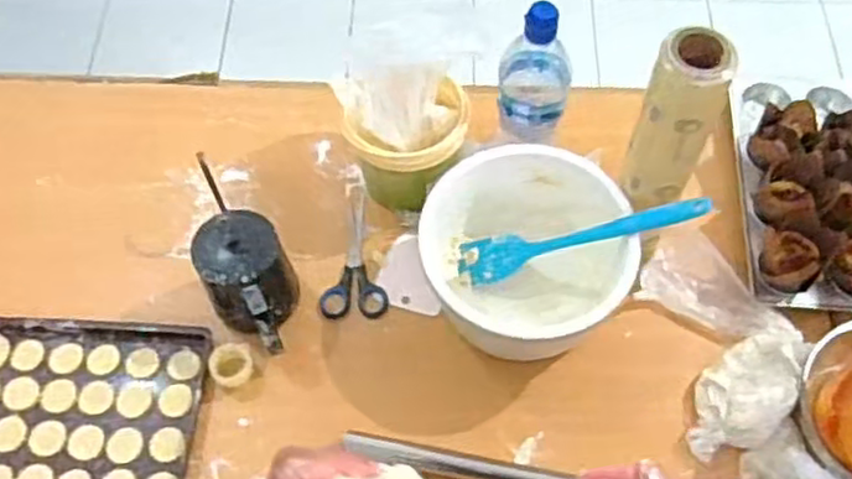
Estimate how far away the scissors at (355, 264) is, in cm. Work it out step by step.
Edge pixels: (351, 185), (380, 317)
Physical size across the view ≈ 14.9 cm
Size in pixels = √((380 - 351)² + (317 - 185)²) = 135 px
Focal length ≈ 820 px
Depth = focal length × physical size / size in pixels = 820 × 14.9 / 135 = 90.5 cm
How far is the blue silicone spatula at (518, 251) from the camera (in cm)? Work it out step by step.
Edge pixels: (458, 264), (708, 213)
Physical size across the view ≈ 25.1 cm
Size in pixels = √((708 - 458)² + (264 - 213)²) = 255 px
Depth = focal length × physical size / size in pixels = 820 × 25.1 / 255 = 80.7 cm
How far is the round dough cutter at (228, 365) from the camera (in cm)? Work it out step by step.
Edge pixels: (207, 365), (254, 365)
Physical size across the view ≈ 4.6 cm
Size in pixels = 254 - 207 = 47 px
Depth = focal length × physical size / size in pixels = 820 × 4.6 / 47 = 80.3 cm
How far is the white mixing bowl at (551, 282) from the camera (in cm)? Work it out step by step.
Edge pixels: (417, 248), (642, 248)
Physical size across the view ≈ 22.7 cm
Size in pixels = 642 - 417 = 225 px
Depth = focal length × physical size / size in pixels = 820 × 22.7 / 225 = 82.7 cm
